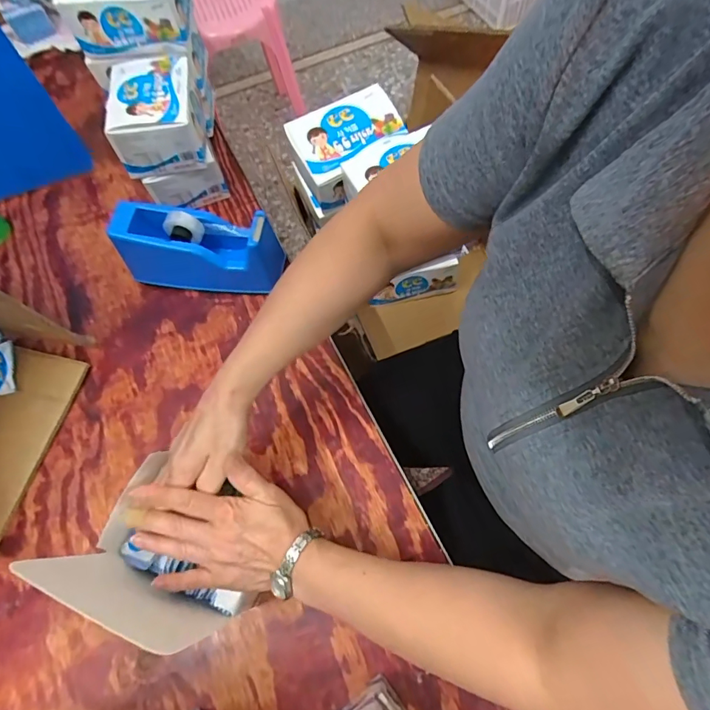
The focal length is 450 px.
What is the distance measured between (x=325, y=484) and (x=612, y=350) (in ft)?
1.199

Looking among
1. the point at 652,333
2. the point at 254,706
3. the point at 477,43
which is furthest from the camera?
the point at 477,43

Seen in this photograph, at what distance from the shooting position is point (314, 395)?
0.562 meters

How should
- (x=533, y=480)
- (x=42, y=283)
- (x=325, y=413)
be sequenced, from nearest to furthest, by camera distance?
1. (x=533, y=480)
2. (x=325, y=413)
3. (x=42, y=283)

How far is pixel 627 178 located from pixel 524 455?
156 mm

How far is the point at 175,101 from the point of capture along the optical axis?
605 mm

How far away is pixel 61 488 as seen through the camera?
539 mm

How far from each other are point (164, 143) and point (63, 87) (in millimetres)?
549

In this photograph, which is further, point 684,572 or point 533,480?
point 533,480

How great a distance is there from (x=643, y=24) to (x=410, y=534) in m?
0.452

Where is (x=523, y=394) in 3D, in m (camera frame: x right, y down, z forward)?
(0.100, 0.024, 0.265)

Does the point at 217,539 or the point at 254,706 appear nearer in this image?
the point at 217,539

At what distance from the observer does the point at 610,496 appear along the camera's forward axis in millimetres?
216

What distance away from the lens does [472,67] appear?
94.3cm

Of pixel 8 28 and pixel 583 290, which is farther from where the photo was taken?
pixel 8 28

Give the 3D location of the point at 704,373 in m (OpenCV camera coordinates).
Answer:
(0.149, 0.008, 0.188)

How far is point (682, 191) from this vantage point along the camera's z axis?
168 millimetres

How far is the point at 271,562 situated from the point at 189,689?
0.179 metres

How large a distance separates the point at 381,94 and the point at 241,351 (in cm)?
42.1

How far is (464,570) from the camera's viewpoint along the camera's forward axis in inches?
13.54

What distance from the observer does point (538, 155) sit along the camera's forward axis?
229 millimetres

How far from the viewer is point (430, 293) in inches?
27.91

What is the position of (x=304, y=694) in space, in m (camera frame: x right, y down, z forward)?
(-0.048, 0.327, 0.430)
